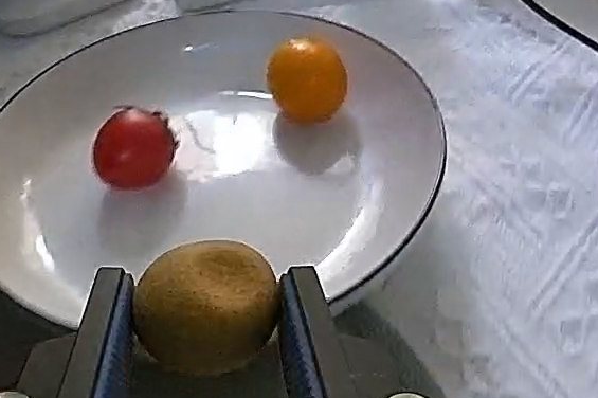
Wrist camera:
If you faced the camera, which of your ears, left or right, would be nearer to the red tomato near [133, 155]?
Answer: right
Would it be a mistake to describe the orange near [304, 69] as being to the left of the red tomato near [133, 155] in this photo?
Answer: yes
